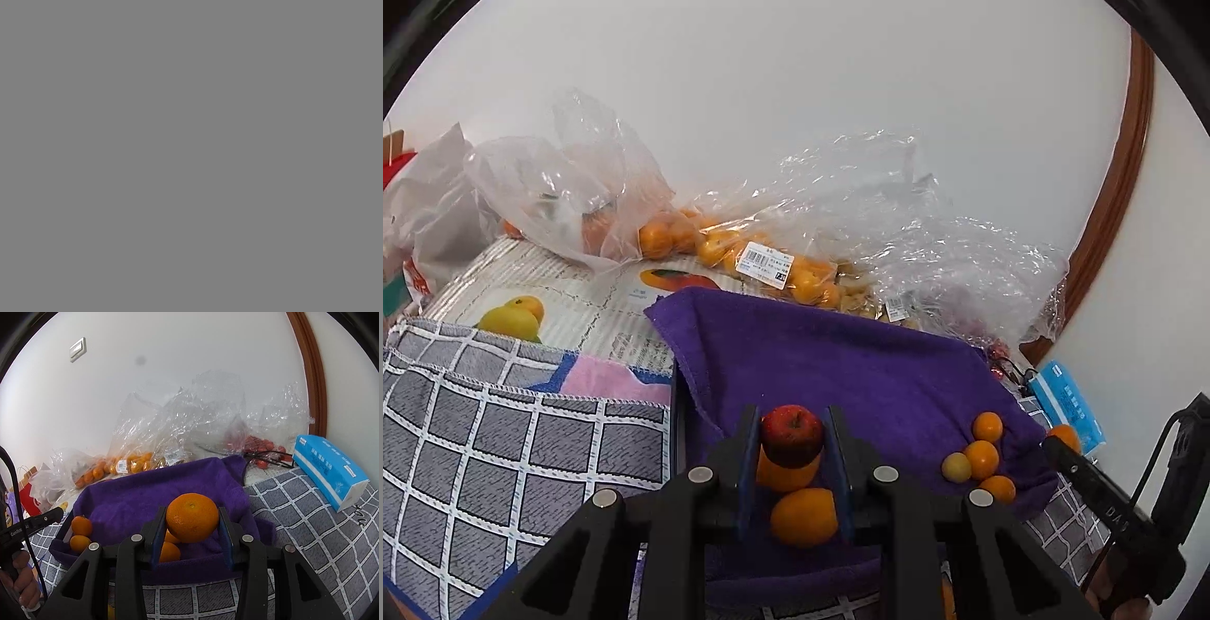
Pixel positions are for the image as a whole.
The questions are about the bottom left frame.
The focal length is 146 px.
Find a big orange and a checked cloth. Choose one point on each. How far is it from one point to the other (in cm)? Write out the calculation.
Big orange: pixel (192, 517), depth: about 9.8 cm
Checked cloth: pixel (308, 539), depth: about 12.4 cm
Gap across the image: about 15.2 cm
Depth gap = 12.4 - 9.8 = 2.6 cm
Total distance = sqrt(gap across the image^2 + depth gap^2) = sqrt(15.2^2 + 2.6^2) = 15.4 cm
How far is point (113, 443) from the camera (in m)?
0.390
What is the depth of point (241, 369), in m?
0.328
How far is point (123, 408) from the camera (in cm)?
32.4
